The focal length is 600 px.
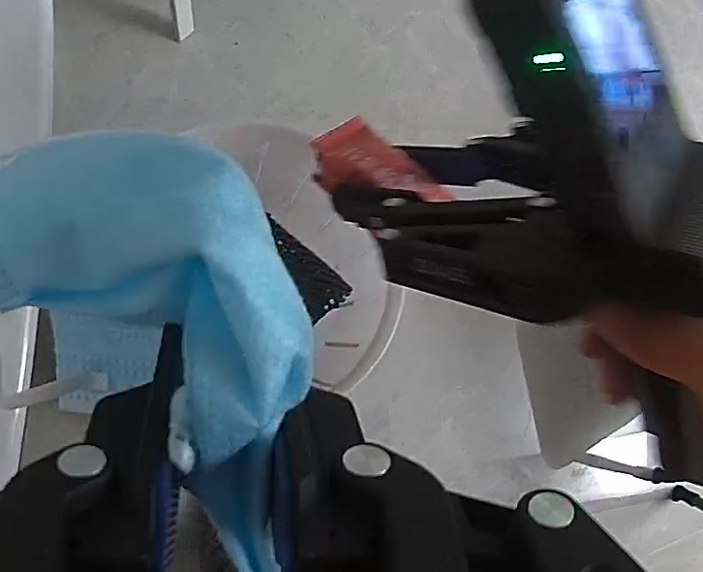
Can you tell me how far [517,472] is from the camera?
107.8 centimetres

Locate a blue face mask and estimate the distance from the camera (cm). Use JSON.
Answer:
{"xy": [125, 238], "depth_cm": 8.8}

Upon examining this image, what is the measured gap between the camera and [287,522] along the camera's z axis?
0.271 feet

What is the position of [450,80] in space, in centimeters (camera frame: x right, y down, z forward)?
(21.7, -41.1, 117.5)

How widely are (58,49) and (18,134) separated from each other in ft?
3.004

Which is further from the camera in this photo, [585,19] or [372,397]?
[372,397]

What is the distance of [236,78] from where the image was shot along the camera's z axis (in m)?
1.040

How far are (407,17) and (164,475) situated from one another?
1253 mm

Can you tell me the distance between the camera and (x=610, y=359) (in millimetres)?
213

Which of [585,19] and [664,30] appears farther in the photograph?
[664,30]

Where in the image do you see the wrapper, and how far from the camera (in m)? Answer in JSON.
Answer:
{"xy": [372, 165], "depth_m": 0.288}

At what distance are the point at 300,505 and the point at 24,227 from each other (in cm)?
6.3

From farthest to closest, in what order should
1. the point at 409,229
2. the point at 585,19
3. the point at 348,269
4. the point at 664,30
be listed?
the point at 664,30 → the point at 348,269 → the point at 409,229 → the point at 585,19

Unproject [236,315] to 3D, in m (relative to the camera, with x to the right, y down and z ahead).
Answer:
(-0.017, 0.005, 0.091)

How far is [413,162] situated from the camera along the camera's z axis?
292 millimetres

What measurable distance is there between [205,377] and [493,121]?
119.6 centimetres

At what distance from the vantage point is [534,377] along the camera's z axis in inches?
45.28

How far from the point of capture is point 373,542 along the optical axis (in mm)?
75

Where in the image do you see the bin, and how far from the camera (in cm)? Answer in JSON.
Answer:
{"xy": [367, 334], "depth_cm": 52.3}

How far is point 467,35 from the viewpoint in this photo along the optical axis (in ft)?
3.983
